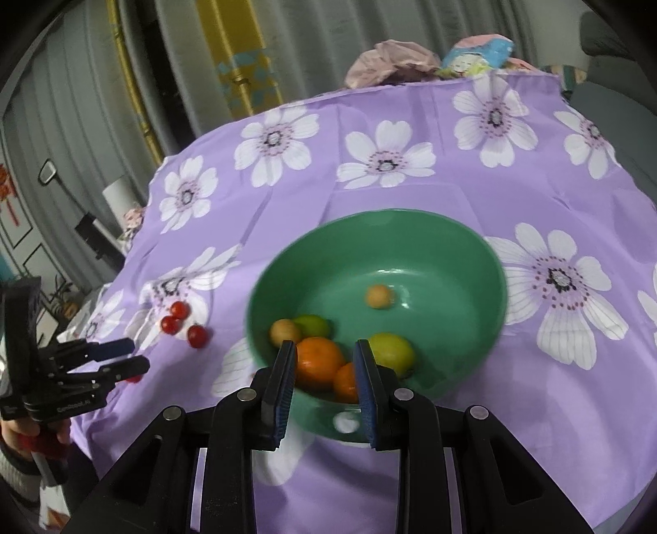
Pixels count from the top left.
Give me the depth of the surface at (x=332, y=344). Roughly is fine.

about 0.20 m

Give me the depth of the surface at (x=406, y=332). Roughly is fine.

about 0.22 m

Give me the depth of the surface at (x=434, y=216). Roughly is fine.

about 0.22 m

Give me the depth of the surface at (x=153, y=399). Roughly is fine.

about 0.23 m

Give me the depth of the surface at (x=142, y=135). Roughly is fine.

about 0.88 m

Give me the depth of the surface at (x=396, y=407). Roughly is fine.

about 0.07 m

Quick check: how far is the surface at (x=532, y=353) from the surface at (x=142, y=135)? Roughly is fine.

about 1.58 m

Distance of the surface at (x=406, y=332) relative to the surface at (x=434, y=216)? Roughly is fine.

about 0.11 m

